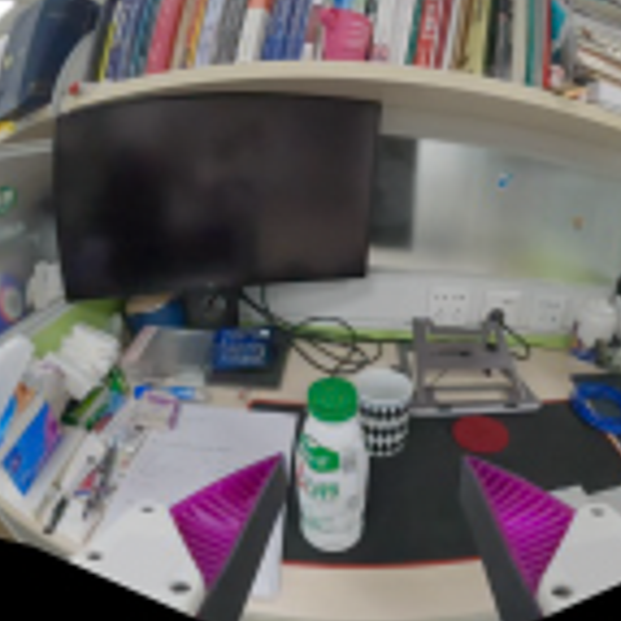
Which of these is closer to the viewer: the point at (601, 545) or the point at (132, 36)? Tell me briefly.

The point at (601, 545) is in front.

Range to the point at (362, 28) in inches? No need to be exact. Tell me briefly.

Roughly 17 inches.

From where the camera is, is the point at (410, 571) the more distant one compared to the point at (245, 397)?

no

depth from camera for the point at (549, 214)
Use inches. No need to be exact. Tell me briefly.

That's 26 inches.

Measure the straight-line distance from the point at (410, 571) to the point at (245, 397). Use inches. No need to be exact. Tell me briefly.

Best guess: 15 inches.

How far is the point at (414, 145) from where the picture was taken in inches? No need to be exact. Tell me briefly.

The depth is 26 inches.

